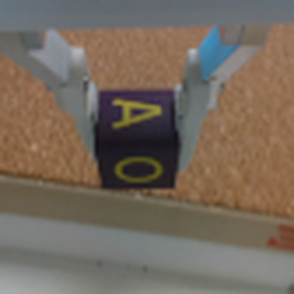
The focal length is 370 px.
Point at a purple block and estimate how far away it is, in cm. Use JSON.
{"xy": [138, 141], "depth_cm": 17.9}
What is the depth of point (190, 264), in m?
0.29
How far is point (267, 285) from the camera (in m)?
0.30
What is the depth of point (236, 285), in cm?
30.5
